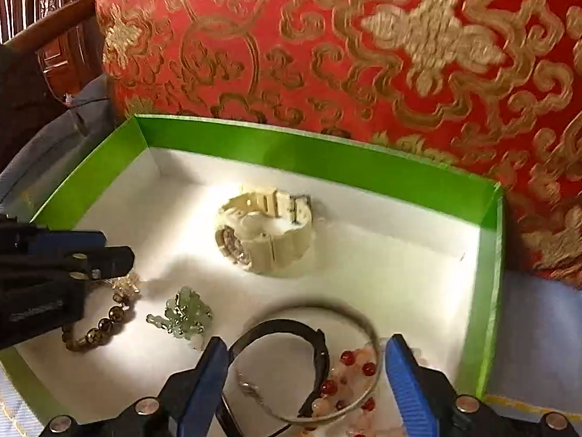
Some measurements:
With pixel rows counted downward from the top edge, which has the smaller row number, the cream watch at (x=261, y=238) or the black watch at (x=282, y=326)? -> the cream watch
Because of the pale green pendant, which side of the frame is the risky lane, left or right? -> left
From which side should air be blown at the pale green pendant to move it toward the photo's middle, right or left? -> left
